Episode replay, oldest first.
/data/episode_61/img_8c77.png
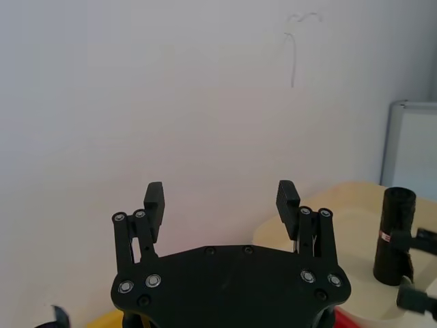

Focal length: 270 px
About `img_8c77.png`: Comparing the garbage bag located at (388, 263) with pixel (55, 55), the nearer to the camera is pixel (55, 55).
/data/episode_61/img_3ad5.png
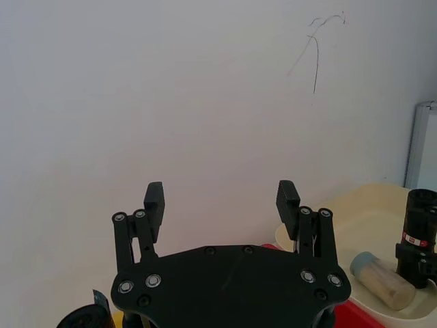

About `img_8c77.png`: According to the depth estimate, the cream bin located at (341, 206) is 0.646 m from the camera.
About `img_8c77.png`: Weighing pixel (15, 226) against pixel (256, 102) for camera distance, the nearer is pixel (15, 226).
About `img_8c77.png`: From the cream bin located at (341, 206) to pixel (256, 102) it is 0.339 m.
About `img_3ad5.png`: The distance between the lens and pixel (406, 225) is 0.417 m.
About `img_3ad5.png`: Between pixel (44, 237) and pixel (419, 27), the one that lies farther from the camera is pixel (419, 27).
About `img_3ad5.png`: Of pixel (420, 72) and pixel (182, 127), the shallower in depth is pixel (182, 127).
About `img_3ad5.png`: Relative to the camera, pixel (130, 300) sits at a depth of 0.095 m.
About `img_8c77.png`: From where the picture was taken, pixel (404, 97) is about 0.860 m away.
